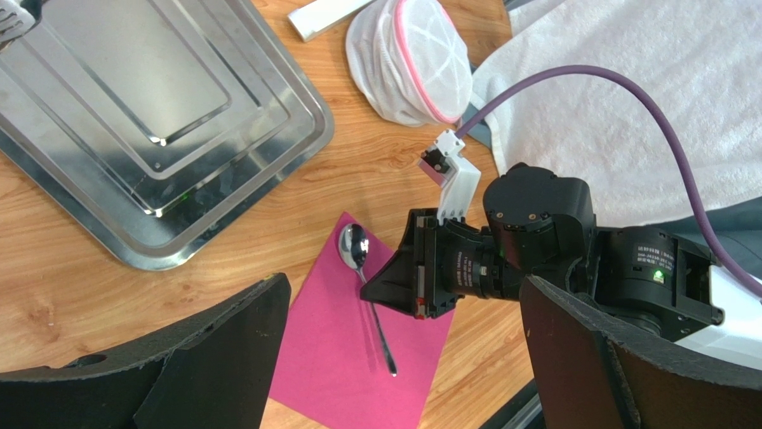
1. Estimate how far the spoon at pixel (354, 242) sits to the left or right of the gripper tips. (Unit: metres)
Left by 0.057 metres
2. How far forward of the tool tip is the spoon at pixel (354, 242), along the tool axis, in metres?
0.193 metres
